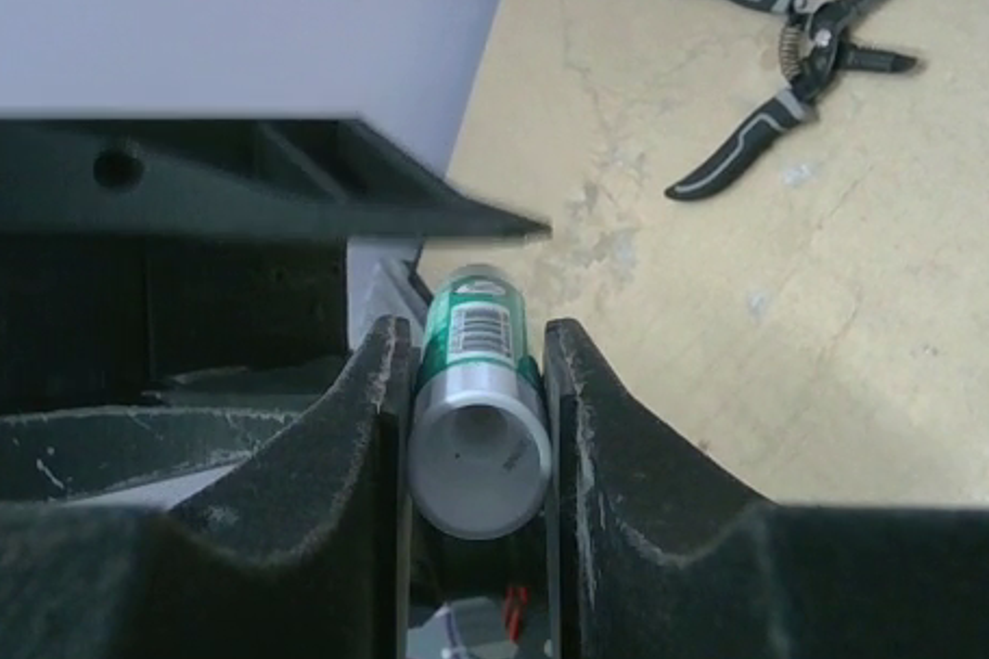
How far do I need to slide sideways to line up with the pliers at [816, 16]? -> 15.7 centimeters to the right
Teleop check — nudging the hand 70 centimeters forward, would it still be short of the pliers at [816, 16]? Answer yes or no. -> no
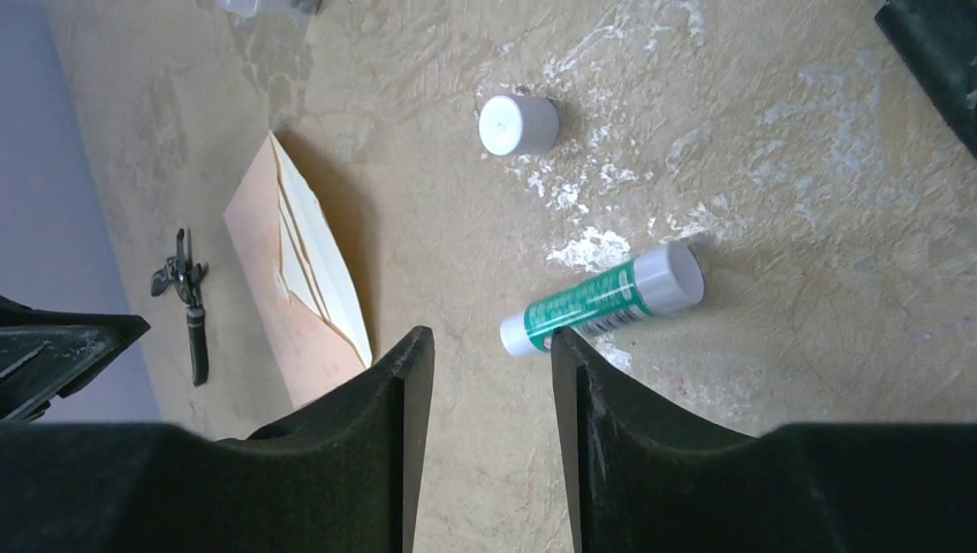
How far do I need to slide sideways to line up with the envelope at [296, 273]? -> 12.8 centimeters to the left
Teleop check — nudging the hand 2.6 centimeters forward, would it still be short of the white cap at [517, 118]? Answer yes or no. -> yes
